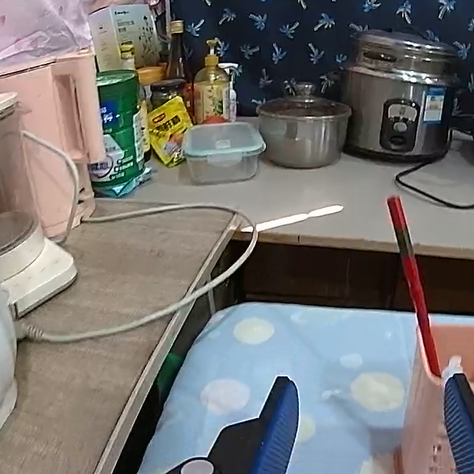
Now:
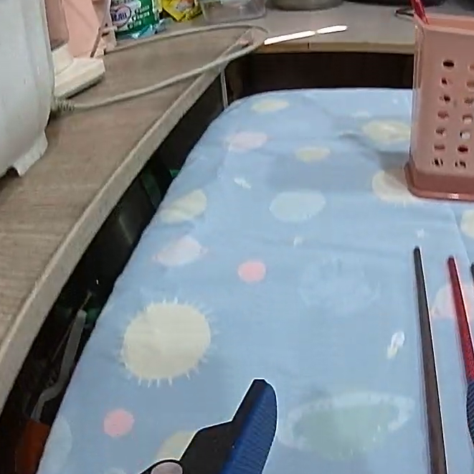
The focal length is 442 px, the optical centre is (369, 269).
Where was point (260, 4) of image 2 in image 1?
[252, 163]
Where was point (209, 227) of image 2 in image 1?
out of view
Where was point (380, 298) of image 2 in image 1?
out of view
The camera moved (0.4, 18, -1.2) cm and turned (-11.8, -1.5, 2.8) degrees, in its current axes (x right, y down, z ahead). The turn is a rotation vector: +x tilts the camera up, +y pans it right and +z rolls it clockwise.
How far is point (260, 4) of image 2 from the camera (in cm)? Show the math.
Same point in image 1: (252, 163)
Lens distortion: too large to triangulate
Depth ~ 71.5 cm
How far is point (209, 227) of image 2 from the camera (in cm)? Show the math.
Same point in image 1: out of view, so can't triangulate
Depth ~ 33.8 cm
